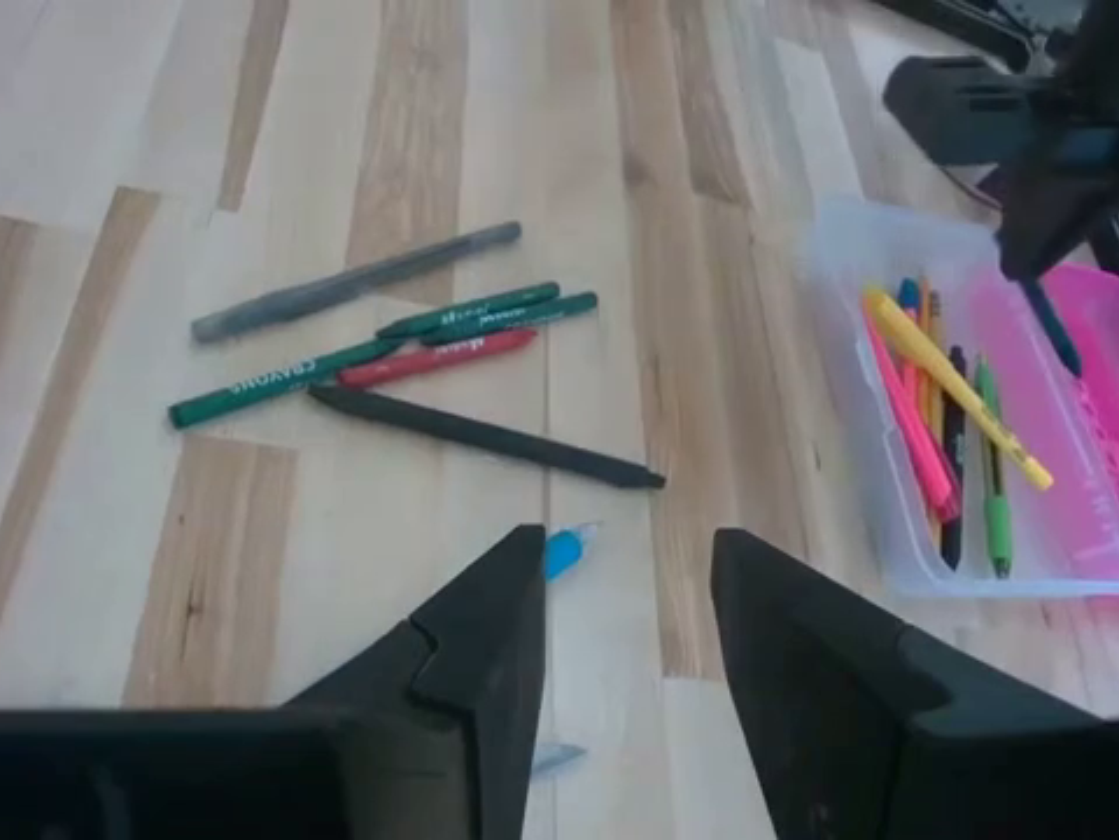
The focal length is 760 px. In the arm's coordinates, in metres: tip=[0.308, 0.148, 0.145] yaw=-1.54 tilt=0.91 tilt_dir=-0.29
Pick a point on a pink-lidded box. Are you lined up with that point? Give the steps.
Pink-lidded box: at (1026, 444)
Going straight down, the gripper lands at: (407, 702)
Gap right in the picture: about 0.319 m
Gap up in the picture: about 0.146 m
Picture right, in the arm's axes = (cos(yaw), sin(yaw)) = (cos(-1.54), sin(-1.54)) = (0.031, -1.000)
Picture up, in the arm's axes = (-sin(yaw), cos(yaw)) = (1.000, 0.031)
Move = gap right * picture right + gap up * picture up = 0.319 * (0.031, -1.000) + 0.146 * (1.000, 0.031) = (0.156, -0.314) m
Target = tip + move = (0.308, 0.148) + (0.156, -0.314) = (0.464, -0.166) m
Length of the move = sqrt(0.156^2 + (-0.314)^2) = 0.351 m
Lined up (within 0.02 m)? 0.351 >= 0.02, so no
